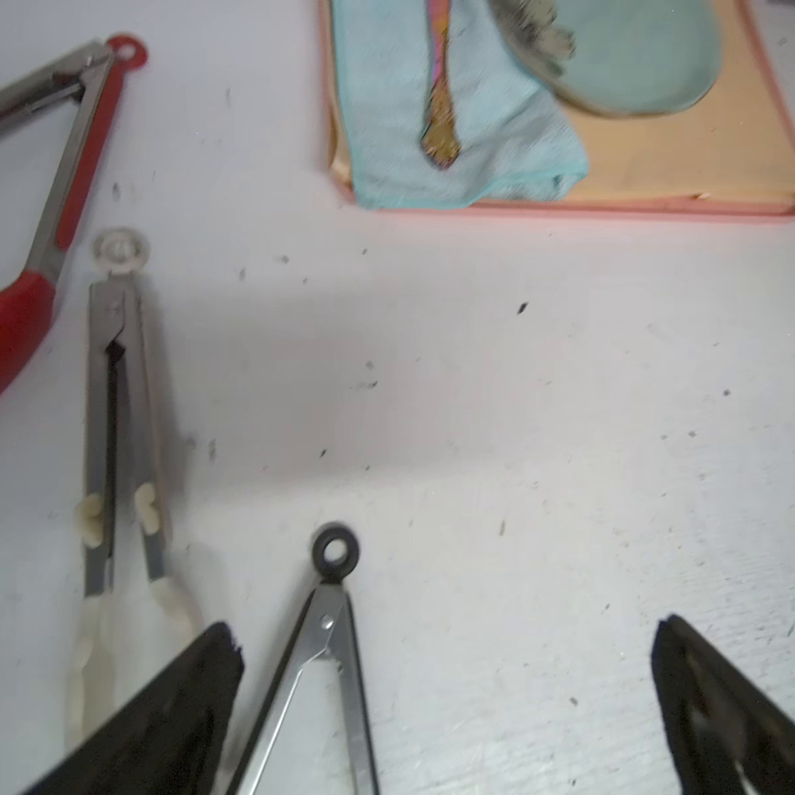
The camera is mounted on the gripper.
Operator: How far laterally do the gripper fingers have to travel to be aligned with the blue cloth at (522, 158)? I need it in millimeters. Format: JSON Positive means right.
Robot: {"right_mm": 52}
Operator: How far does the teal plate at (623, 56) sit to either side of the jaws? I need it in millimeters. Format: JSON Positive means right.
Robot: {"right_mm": 146}
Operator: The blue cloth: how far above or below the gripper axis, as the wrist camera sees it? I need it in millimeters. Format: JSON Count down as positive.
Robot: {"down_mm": -82}
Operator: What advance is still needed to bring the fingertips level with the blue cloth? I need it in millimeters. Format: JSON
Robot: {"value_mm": 240}
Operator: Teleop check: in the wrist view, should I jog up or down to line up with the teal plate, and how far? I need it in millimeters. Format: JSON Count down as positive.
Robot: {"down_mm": -147}
